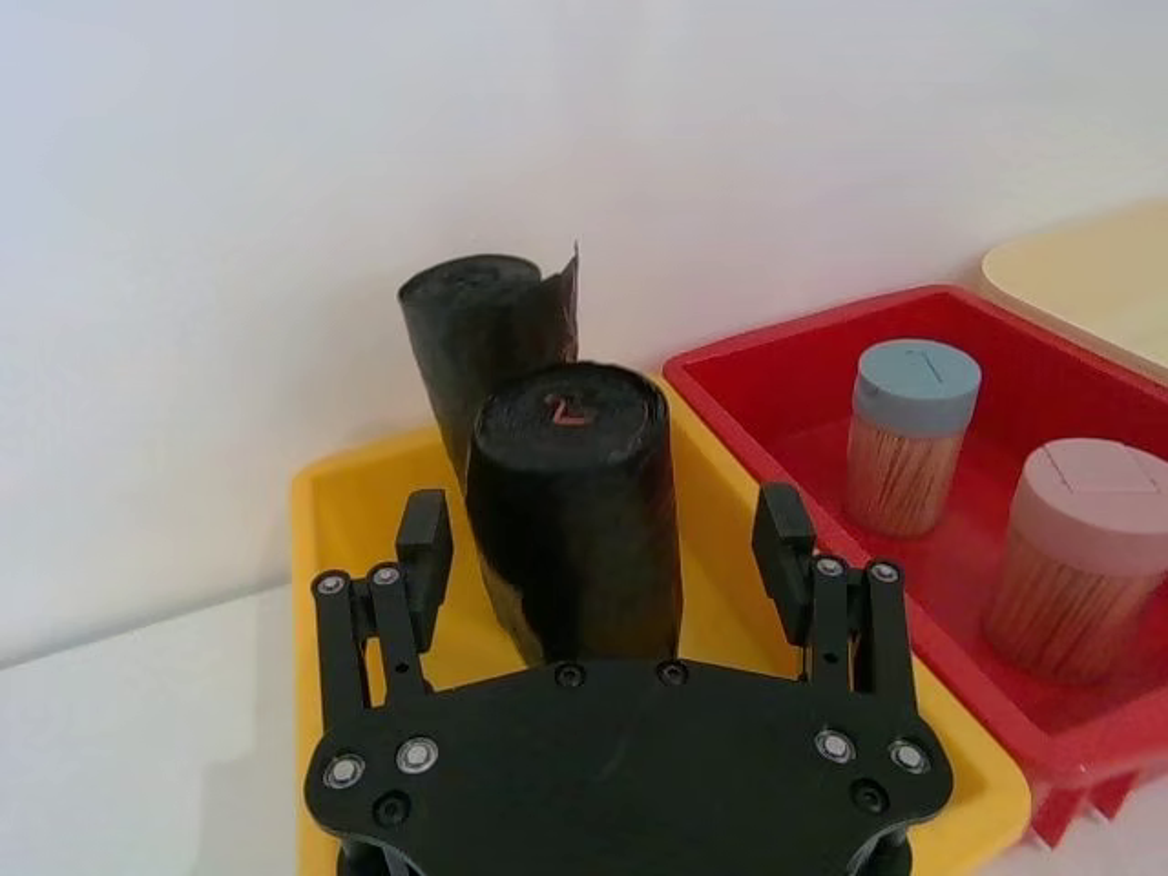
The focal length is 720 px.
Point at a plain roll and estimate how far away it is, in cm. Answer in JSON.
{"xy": [477, 320], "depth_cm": 22.6}
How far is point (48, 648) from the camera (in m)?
0.356
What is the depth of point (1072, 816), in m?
0.219
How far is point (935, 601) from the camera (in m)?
0.320
